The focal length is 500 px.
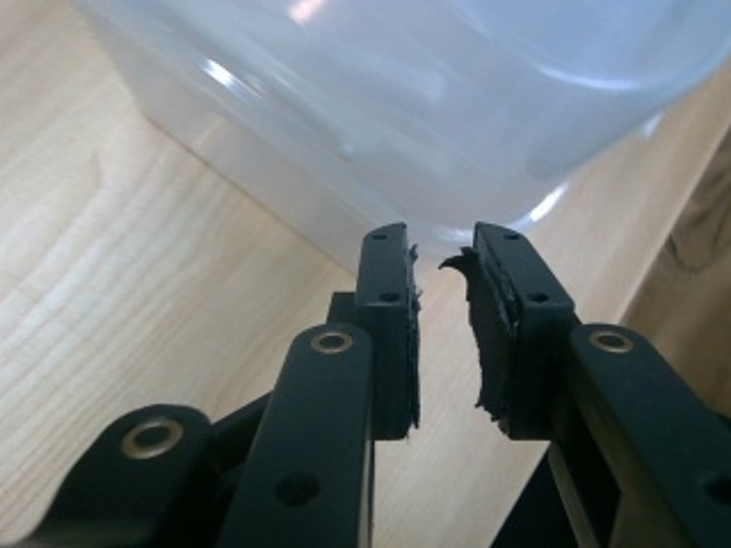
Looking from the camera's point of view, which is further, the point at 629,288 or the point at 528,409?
the point at 629,288

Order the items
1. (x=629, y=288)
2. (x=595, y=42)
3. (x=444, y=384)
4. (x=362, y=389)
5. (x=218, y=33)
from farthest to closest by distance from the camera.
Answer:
(x=595, y=42) → (x=629, y=288) → (x=444, y=384) → (x=218, y=33) → (x=362, y=389)

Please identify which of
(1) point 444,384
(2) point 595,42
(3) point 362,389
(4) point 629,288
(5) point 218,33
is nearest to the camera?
(3) point 362,389

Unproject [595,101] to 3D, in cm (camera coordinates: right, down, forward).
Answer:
(13.4, -10.1, 27.9)

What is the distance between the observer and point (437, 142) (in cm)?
26.2

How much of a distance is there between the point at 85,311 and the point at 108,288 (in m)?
0.013

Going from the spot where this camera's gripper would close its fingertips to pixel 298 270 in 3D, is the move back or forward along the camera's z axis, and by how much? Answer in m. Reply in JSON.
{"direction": "forward", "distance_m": 0.134}

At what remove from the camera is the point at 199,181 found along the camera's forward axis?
243mm

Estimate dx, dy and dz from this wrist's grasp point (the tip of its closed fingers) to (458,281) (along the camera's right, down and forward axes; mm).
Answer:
(34, 9, 143)

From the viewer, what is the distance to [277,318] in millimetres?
236

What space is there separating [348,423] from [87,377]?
0.200 metres

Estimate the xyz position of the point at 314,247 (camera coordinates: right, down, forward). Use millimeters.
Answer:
(-24, -13, 244)

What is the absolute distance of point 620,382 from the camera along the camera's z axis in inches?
2.54

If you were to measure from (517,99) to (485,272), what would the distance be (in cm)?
20.4

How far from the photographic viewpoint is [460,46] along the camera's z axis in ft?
0.897

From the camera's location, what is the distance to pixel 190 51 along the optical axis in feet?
0.480

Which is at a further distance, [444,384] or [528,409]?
[444,384]

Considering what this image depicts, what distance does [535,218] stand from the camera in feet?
0.865

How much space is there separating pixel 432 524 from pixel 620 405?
19.2 cm

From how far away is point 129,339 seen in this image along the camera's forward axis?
22.7 cm

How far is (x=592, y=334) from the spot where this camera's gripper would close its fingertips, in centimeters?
4.1

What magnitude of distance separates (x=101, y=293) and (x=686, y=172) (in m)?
0.320

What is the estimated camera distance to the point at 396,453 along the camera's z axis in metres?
0.230

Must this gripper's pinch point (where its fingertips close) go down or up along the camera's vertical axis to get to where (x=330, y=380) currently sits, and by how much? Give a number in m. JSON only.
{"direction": "down", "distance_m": 0.020}

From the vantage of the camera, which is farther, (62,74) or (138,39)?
(62,74)

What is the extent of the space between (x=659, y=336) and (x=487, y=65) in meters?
0.178

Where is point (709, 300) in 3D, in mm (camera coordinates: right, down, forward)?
(182, 14, 248)
